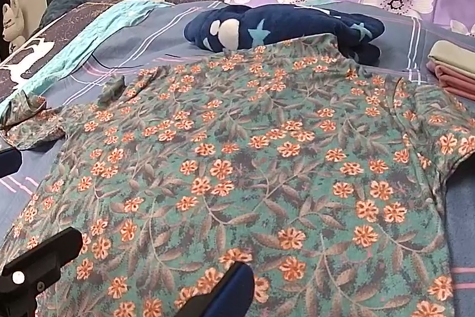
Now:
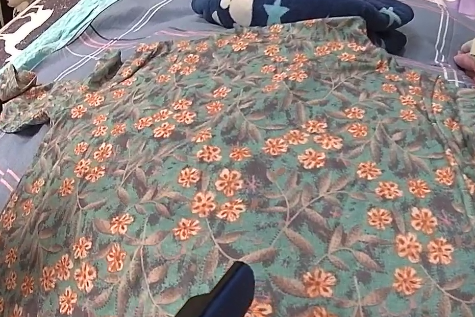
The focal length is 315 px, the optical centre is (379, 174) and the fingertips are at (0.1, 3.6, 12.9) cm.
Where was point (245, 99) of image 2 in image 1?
[234, 107]
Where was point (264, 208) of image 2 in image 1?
[249, 186]
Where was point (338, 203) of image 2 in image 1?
[308, 180]
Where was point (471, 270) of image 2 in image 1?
[422, 226]
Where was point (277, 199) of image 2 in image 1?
[260, 179]
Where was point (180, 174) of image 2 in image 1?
[181, 165]
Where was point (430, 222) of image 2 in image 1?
[387, 191]
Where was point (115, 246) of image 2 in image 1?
[127, 222]
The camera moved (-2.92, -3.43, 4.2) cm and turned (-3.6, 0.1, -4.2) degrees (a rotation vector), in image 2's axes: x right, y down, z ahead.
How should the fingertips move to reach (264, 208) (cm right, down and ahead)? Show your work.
Match in image 1: (249, 186)
Lens distortion: small
With the camera's turn undone = (249, 186) rotated by (3.6, -0.1, 4.2) degrees = (248, 157)
Parallax in y = 157 - 208 = -51 px
Pixels from centre = 157 - 174 = -17 px
Depth = (focal length × move down - pixels from centre × move ahead) / parallax = (315 × (-3.43) - (-17) × 4.2) / (-51) = (-1080.45 - (-71.4)) / (-51) = -1009.05 / (-51) = 19.8 cm
Right of the camera ≈ -7.6 cm
Down from the camera ≈ 2.3 cm
From the fingertips = (right, down, depth) - fingertips = (-7.6, 2.3, 19.8) - (0.1, 3.6, 12.9) = (-7.7, -1.3, 6.9) cm
Is that point where the fingertips would close? no
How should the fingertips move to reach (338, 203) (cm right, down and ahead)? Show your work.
Match in image 1: (308, 180)
Lens distortion: small
With the camera's turn undone = (308, 180) rotated by (3.6, -0.1, 4.2) degrees = (308, 155)
Parallax in y = 155 - 203 = -48 px
Pixels from centre = 155 - 174 = -19 px
Depth = (focal length × move down - pixels from centre × move ahead) / parallax = (315 × (-3.43) - (-19) × 4.2) / (-48) = (-1080.45 - (-79.8)) / (-48) = -1000.65 / (-48) = 20.8 cm
Right of the camera = (x - centre x) × depth / focal length = (338 - 379) × 20.8 / 315 = -2.7 cm
Down from the camera = (y - centre y) × depth / focal length = (203 - 174) × 20.8 / 315 = 1.9 cm
From the fingertips = (right, down, depth) - fingertips = (-2.7, 1.9, 20.8) - (0.1, 3.6, 12.9) = (-2.8, -1.7, 7.9) cm
Is that point where the fingertips would close? no
